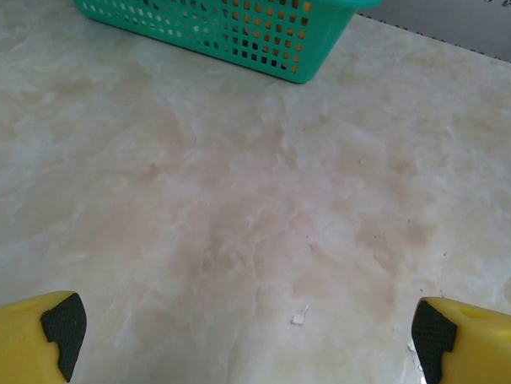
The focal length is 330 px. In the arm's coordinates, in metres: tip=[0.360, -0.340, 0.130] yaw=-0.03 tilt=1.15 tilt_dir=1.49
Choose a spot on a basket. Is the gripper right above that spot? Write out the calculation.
Basket: pixel (278, 30)
Spot straight below the gripper: (224, 383)
Gap right in the image ≈ 0.033 m
Gap up in the image ≈ 0.270 m
Image right, in the arm's axes = (cos(yaw), sin(yaw)) = (cos(-0.03), sin(-0.03)) = (1.000, -0.030)
Image up, in the arm's axes = (-sin(yaw), cos(yaw)) = (0.030, 1.000)
Move = gap right × image right + gap up × image up = 0.033 × (1.000, -0.030) + 0.270 × (0.030, 1.000) = (0.041, 0.269) m
New position = tip + move = (0.360, -0.340) + (0.041, 0.269) = (0.401, -0.071) m
Distance to move = √(0.041² + 0.269²) = 0.272 m
Lined up (within 0.02 m)? 0.272 ≥ 0.02, so no
